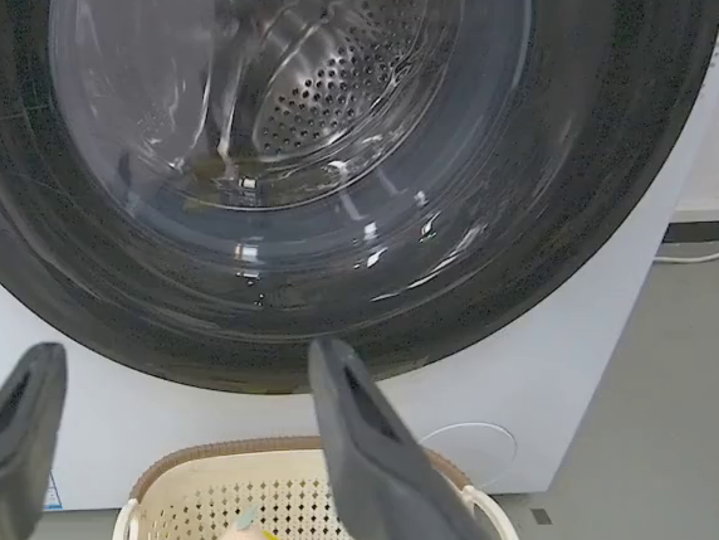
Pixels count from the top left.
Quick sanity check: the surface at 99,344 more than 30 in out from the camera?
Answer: No
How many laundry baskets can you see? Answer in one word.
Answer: One
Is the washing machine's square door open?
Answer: The door is round, and it's closed.
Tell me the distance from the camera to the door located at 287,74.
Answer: 18 in
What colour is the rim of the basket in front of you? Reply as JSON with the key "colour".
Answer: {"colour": "brown"}
